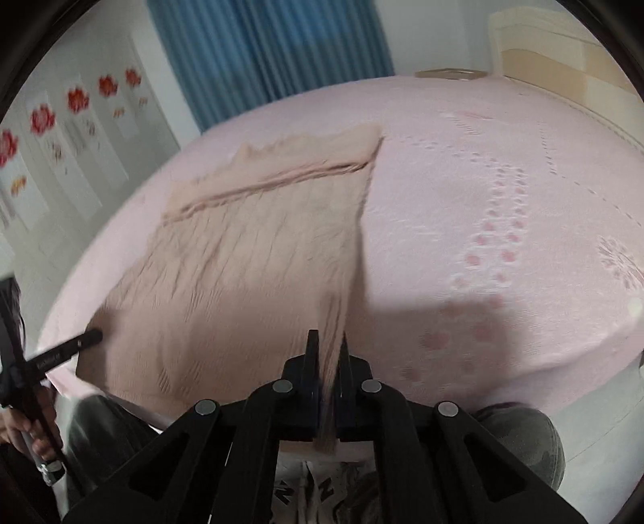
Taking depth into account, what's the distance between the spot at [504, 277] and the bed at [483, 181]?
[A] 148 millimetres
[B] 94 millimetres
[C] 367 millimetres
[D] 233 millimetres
[A] 148 millimetres
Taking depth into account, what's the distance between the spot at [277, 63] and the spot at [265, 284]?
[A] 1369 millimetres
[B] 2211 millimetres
[B] 2211 millimetres
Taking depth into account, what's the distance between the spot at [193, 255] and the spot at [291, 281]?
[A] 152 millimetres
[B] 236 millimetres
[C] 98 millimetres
[A] 152 millimetres
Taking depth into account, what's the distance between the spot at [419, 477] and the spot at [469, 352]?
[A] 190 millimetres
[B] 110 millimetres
[B] 110 millimetres
